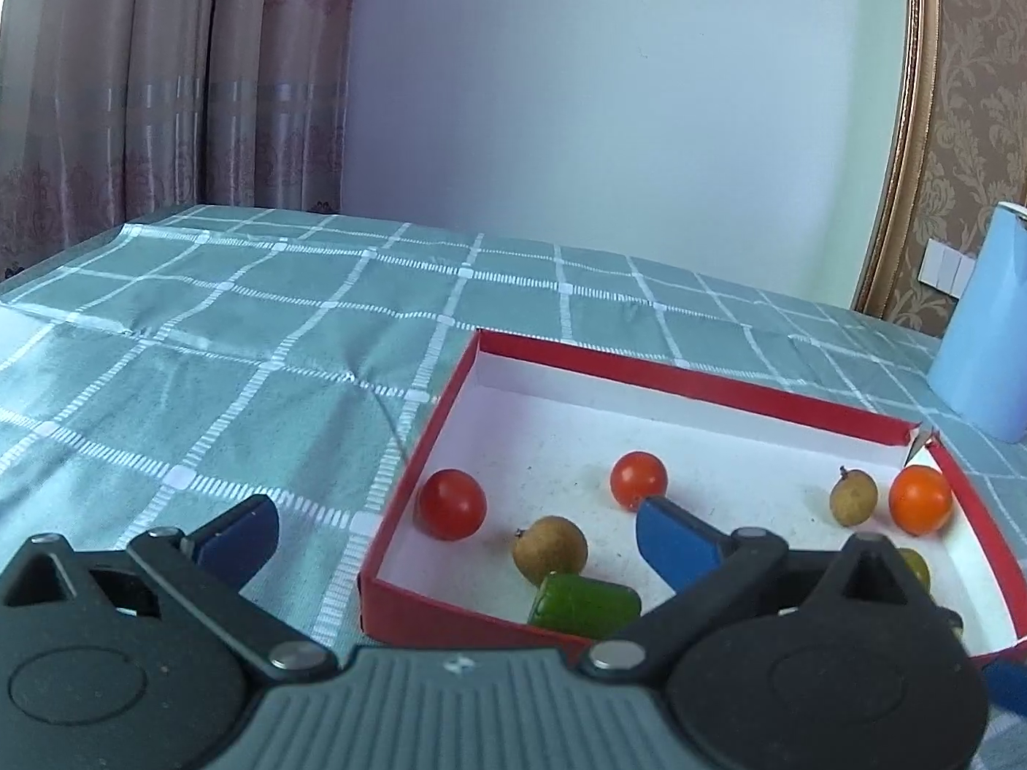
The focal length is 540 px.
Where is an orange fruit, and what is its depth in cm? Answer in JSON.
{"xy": [917, 496], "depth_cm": 21.7}
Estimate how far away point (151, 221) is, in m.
0.568
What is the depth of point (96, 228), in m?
0.735
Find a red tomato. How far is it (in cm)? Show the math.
Pixel: (451, 503)
Endpoints: (451, 468), (451, 540)
Apparent span = 540 − 468 = 72 px
Actual span ≈ 2.8 cm
Depth = focal length × actual span / apparent span = 540 × 2.8 / 72 = 21.0 cm
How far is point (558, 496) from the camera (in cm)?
23.9
